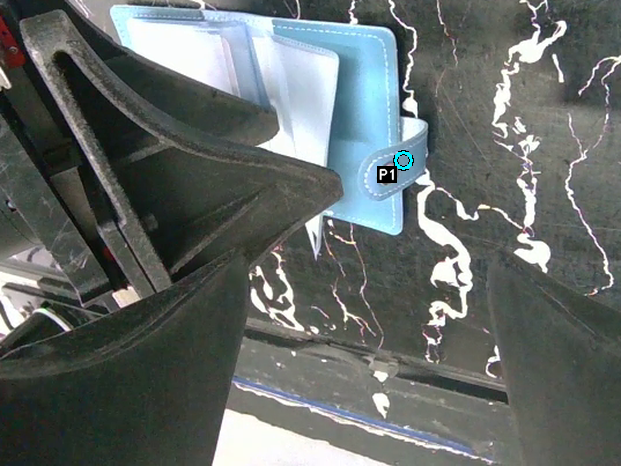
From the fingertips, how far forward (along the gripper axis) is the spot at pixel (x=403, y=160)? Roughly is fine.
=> 68mm
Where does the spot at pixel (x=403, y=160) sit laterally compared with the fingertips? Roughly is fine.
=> Right by 16mm
